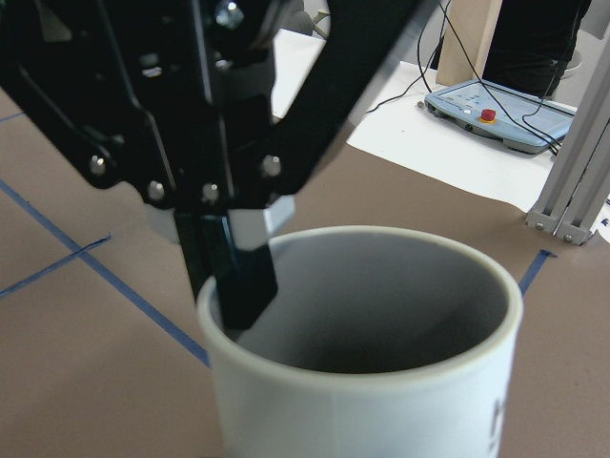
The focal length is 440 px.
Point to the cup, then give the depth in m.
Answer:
(381, 402), 0.104 m

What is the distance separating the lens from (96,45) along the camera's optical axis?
0.114m

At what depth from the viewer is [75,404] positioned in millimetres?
354

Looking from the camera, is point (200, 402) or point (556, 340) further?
point (556, 340)

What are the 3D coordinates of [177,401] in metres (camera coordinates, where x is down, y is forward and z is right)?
(0.141, 0.358, -0.104)

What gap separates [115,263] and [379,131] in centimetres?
65.0

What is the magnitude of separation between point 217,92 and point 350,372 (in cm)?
12.3

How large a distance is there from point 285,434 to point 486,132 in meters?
0.921

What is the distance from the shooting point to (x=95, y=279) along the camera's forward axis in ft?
1.519

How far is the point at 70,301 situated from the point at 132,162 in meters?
0.371

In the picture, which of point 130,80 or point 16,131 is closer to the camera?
point 130,80

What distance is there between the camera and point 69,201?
22.45 inches

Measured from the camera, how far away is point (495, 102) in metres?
1.007

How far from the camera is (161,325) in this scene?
0.418m

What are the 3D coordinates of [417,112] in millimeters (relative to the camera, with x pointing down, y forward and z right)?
(-271, 1035, 262)

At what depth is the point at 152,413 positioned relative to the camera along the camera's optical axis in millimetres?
349

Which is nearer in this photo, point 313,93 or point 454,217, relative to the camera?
point 313,93

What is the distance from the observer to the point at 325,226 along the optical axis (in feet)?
1.769
